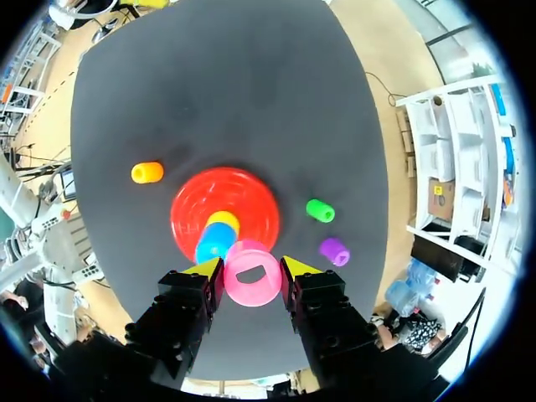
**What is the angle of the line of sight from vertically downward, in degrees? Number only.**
14

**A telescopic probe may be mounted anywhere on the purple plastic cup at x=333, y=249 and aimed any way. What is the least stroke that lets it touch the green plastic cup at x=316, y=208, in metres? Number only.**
0.057

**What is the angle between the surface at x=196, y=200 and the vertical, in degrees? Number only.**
86

